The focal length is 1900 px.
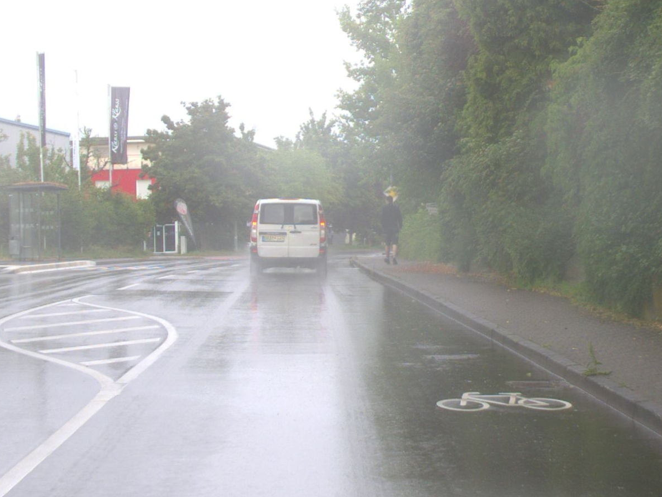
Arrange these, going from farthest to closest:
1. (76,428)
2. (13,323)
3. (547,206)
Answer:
(547,206) > (13,323) > (76,428)

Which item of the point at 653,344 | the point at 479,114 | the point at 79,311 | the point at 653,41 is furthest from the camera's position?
the point at 479,114

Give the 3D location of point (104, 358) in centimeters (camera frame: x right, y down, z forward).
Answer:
(-213, 103, 1800)

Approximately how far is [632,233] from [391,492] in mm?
12785

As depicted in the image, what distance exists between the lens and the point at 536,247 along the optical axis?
30.1 meters

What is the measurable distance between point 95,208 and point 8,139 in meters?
9.47

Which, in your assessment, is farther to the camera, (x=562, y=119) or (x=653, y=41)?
(x=562, y=119)

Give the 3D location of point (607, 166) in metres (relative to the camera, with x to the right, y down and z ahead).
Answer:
(3.81, -1.12, 26.04)

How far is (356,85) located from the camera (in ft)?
213

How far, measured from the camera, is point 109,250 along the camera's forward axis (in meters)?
74.4

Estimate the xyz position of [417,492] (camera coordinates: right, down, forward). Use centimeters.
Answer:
(45, 126, 989)

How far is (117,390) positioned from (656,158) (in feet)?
30.6

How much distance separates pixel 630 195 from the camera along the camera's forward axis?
22.4 meters

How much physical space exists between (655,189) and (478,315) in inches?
113

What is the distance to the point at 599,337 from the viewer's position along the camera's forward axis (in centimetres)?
1878

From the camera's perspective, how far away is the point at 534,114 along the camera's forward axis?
107ft

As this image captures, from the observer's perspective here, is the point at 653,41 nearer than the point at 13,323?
Yes

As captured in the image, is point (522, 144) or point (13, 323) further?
point (522, 144)

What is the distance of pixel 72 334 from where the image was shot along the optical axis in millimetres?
21722

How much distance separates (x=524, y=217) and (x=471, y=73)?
10.3 meters

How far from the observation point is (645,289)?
70.3ft

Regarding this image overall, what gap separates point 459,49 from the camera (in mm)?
40345

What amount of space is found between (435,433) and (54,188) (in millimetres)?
32775
